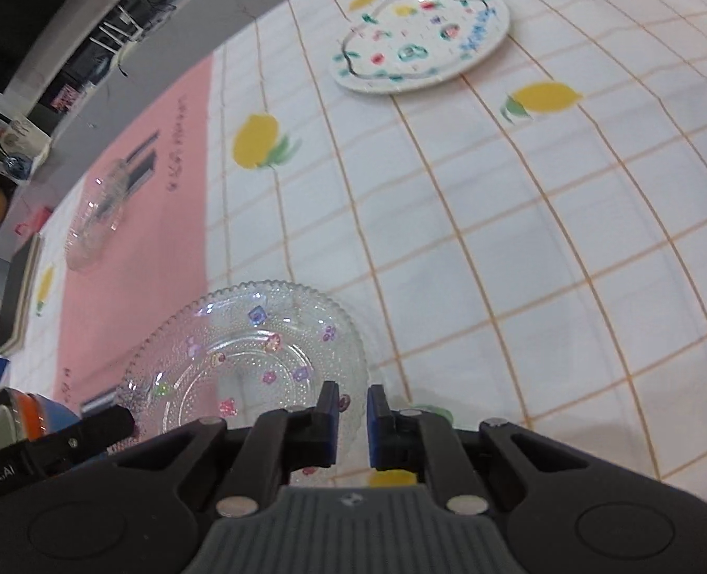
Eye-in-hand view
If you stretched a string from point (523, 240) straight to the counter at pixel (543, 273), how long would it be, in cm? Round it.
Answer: 2 cm
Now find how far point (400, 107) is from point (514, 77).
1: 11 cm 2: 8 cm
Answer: 2
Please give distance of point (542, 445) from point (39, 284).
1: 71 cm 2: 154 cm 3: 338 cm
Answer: 1
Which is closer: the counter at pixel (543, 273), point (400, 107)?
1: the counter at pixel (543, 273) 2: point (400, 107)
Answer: 1
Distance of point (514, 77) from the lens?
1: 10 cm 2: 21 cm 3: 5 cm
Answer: 2
